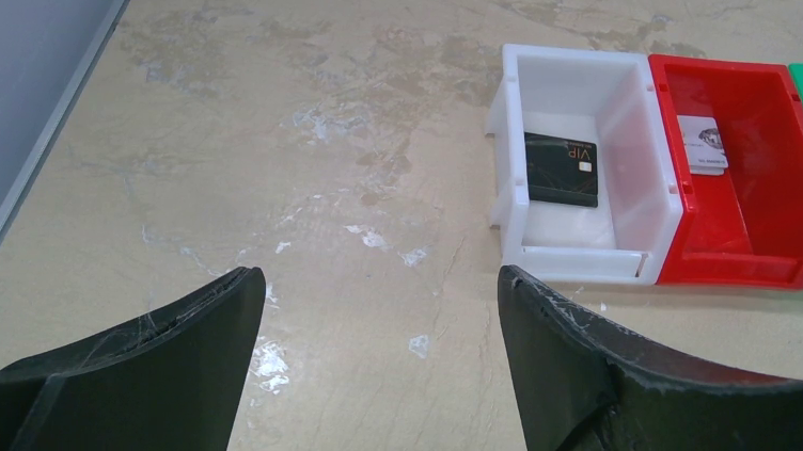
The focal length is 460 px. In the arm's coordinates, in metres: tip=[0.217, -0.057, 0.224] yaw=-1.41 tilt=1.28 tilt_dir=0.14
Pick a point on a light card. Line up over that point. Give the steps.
Light card: at (702, 144)
Going straight down, the gripper lands at: (375, 357)
Gap right in the image ≈ 0.298 m
Gap up in the image ≈ 0.186 m
Image right, in the arm's axes = (cos(yaw), sin(yaw)) = (cos(-1.41), sin(-1.41)) = (0.160, -0.987)
Image up, in the arm's axes = (-sin(yaw), cos(yaw)) = (0.987, 0.160)
Move = gap right × image right + gap up × image up = 0.298 × (0.160, -0.987) + 0.186 × (0.987, 0.160) = (0.231, -0.264) m
Goal = tip + move = (0.217, -0.057) + (0.231, -0.264) = (0.448, -0.321) m
Length of the move = √(0.231² + (-0.264)²) = 0.351 m
Lined up before moving (within 0.02 m)? 0.351 ≥ 0.02, so no
